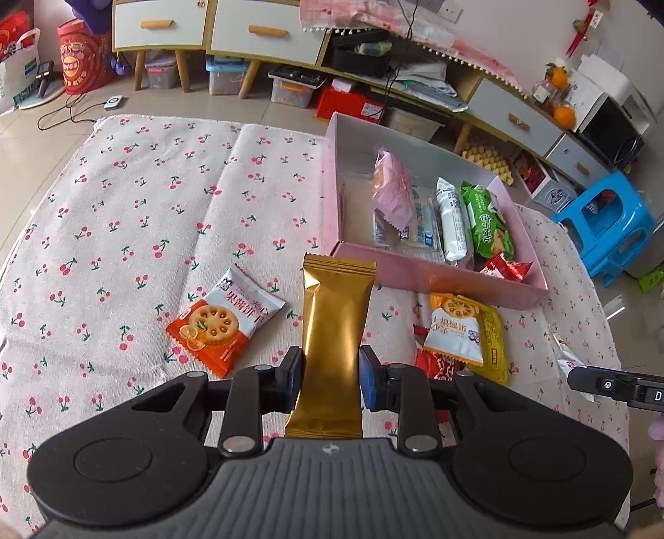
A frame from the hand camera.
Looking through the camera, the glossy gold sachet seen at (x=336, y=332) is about 14.3cm away.
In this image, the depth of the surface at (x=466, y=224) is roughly 29.6cm.
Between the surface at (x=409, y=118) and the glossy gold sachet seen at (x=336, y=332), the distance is 110.7cm.
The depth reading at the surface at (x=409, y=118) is 100.5cm.
